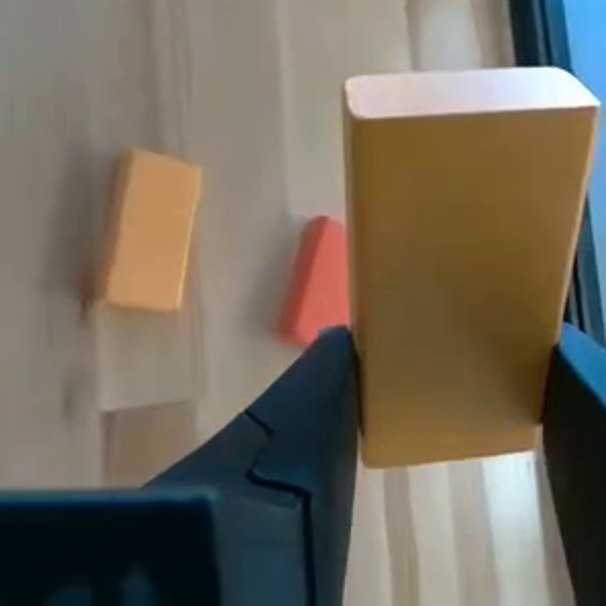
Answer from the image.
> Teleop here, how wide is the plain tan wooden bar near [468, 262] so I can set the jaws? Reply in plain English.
I'd estimate 2.9 cm.
